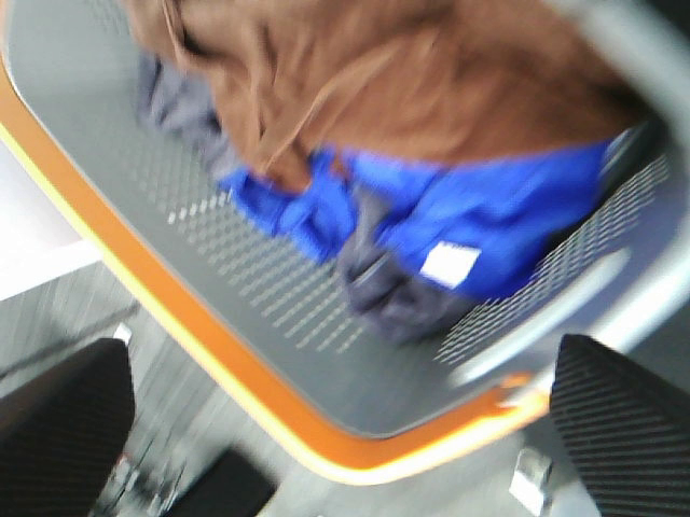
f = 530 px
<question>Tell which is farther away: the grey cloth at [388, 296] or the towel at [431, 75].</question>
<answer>The grey cloth</answer>
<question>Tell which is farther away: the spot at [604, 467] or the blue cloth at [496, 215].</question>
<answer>The blue cloth at [496, 215]</answer>
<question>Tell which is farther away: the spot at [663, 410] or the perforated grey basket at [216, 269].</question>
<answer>The perforated grey basket at [216, 269]</answer>
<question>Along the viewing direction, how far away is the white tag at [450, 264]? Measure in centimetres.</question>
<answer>34.8 cm</answer>
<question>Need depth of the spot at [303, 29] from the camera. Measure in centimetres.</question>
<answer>34.1 cm</answer>
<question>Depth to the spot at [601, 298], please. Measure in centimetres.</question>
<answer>22.3 cm</answer>
